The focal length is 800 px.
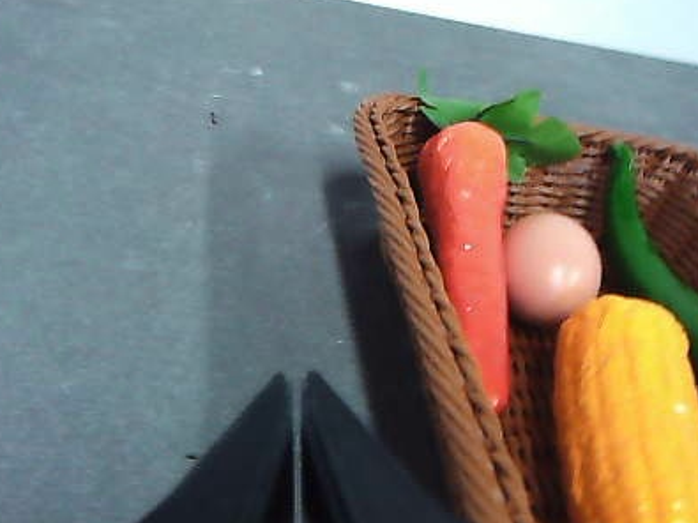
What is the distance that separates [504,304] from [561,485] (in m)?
0.075

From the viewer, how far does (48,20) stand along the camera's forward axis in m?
0.523

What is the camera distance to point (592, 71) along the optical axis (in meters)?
0.710

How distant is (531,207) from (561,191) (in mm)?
18

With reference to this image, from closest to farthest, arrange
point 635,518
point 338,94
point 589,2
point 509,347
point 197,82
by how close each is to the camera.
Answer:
1. point 635,518
2. point 509,347
3. point 197,82
4. point 338,94
5. point 589,2

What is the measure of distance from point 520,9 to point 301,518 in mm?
632

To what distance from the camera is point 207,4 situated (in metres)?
0.623

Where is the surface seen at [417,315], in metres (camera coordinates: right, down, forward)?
(0.022, 0.017, 0.258)

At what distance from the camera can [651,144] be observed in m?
0.424

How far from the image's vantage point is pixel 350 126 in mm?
504

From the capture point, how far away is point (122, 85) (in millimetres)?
470

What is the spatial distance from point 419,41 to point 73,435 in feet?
1.635

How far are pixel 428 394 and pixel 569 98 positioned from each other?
458mm

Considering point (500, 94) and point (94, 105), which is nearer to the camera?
point (94, 105)

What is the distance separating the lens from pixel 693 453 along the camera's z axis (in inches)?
9.75

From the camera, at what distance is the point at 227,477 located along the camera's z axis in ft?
0.298

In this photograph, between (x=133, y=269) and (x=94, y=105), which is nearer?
(x=133, y=269)

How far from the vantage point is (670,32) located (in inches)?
30.56

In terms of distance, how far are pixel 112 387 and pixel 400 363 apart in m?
0.115

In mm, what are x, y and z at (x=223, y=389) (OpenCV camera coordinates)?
(-46, 47, 295)

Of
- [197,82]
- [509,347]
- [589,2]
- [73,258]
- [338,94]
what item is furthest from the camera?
[589,2]

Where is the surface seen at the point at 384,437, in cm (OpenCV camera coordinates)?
(1.2, 6.3, 29.7)

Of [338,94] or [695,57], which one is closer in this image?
[338,94]
